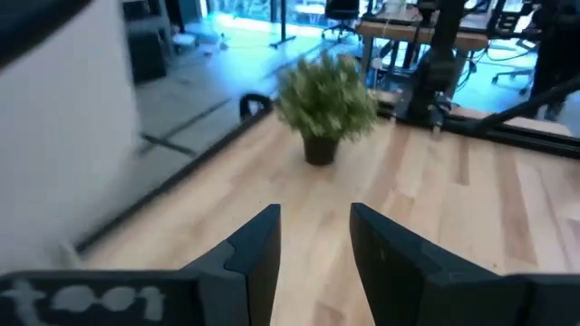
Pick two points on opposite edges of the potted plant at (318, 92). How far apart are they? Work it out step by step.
Real span ≈ 15.7 cm
Edges: (299, 61), (348, 139)
Span in the image = √((348 - 299)² + (139 - 61)²) = 92 px
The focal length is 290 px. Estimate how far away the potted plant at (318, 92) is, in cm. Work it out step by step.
Distance from the camera = focal length · real span / span in the image = 290 · 15.7 / 92 = 49.5 cm
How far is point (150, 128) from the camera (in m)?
2.421
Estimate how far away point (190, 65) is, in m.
3.717
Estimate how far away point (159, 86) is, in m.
3.144
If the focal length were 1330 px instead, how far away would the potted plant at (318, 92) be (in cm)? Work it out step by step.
Distance from the camera = focal length · real span / span in the image = 1330 · 15.7 / 92 = 227.0 cm
